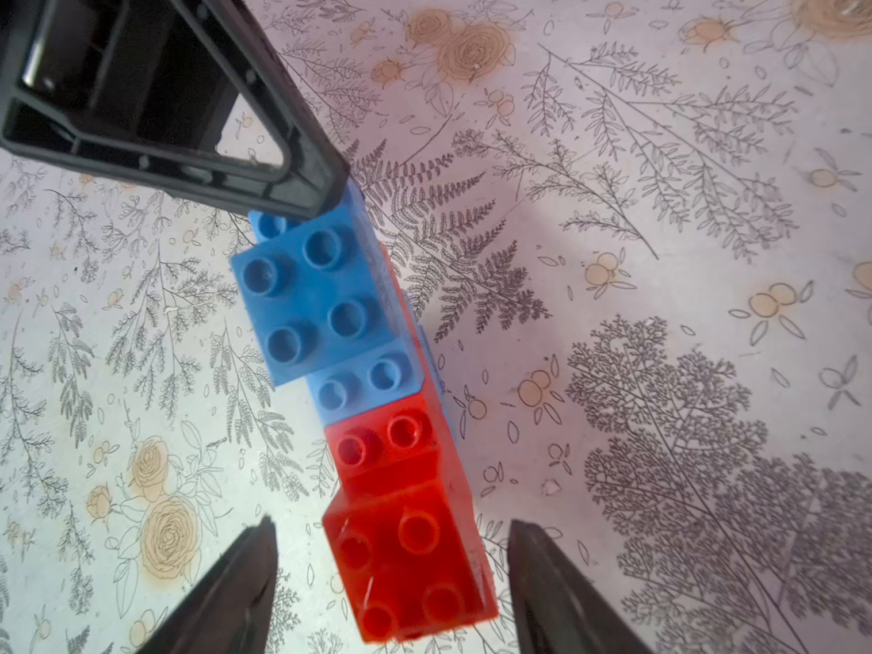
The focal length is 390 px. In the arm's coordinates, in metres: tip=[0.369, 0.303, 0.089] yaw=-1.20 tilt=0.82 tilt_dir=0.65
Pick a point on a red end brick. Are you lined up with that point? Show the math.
Red end brick: pixel (405, 566)
Going straight down, the gripper lands at: (408, 555)
Offset right in the image ≈ 0.000 m
Offset up in the image ≈ -0.001 m
Image right, in the arm's axes = (cos(yaw), sin(yaw)) = (cos(-1.20), sin(-1.20)) = (0.362, -0.932)
Image up, in the arm's axes = (-sin(yaw), cos(yaw)) = (0.932, 0.362)
Move = offset right * image right + offset up * image up = 0.000 * (0.362, -0.932) + (-0.001) * (0.932, 0.362) = (-0.001, 0.000) m
New position = tip + move = (0.369, 0.303) + (-0.001, 0.000) = (0.368, 0.303) m
Distance to move = sqrt((-0.001)^2 + 0.000^2) = 0.001 m
Lined up (within 0.02 m)? 0.001 < 0.02, so yes
